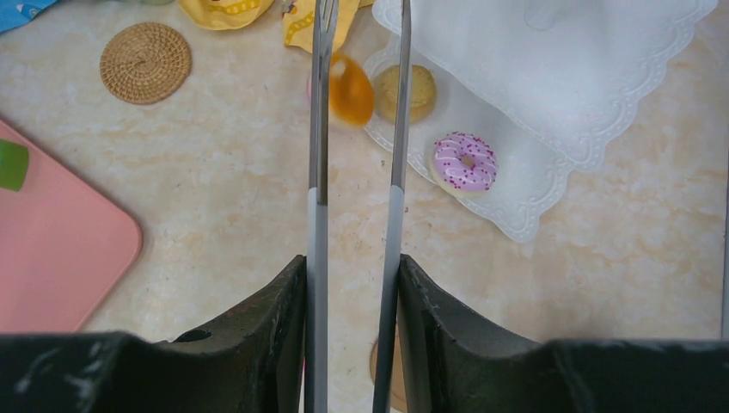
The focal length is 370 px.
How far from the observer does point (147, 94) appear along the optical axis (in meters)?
0.409

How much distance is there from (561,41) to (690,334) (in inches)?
12.98

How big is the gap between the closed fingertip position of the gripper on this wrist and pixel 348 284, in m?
0.240

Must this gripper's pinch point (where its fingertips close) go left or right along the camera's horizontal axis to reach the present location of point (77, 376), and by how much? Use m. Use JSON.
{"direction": "left", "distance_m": 0.021}

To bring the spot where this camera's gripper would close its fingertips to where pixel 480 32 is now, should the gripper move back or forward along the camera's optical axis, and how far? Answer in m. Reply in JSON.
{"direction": "forward", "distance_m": 0.123}

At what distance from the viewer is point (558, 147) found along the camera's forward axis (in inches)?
10.19

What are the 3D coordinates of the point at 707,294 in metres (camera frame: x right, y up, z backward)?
(0.358, -0.090, -0.385)

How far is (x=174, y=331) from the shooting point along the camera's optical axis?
0.371m

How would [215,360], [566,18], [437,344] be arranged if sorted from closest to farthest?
[215,360]
[437,344]
[566,18]

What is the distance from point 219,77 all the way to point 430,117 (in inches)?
9.48

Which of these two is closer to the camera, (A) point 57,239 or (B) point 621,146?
(A) point 57,239

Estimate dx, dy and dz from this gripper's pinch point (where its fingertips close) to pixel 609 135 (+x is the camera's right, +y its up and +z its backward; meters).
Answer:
(0.173, 0.071, -0.107)

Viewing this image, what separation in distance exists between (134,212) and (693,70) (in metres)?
0.649

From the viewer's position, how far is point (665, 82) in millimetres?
425

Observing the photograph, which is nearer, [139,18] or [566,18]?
[566,18]

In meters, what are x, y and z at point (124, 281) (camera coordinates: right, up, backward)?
(-0.248, -0.075, -0.379)

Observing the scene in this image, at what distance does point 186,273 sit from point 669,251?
0.510 metres

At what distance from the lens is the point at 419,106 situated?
14.82 inches

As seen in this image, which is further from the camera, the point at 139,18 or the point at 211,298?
the point at 139,18

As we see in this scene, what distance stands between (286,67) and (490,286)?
1.072ft

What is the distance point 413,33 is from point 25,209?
0.429 metres

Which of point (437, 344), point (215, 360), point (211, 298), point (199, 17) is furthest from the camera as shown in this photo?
point (199, 17)

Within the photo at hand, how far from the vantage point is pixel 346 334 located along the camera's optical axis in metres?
0.373

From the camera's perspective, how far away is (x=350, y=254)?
15.24 inches

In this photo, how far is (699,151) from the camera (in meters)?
0.411

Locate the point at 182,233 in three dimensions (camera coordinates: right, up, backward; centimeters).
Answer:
(-19.1, -2.6, -38.8)

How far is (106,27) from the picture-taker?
0.426 m
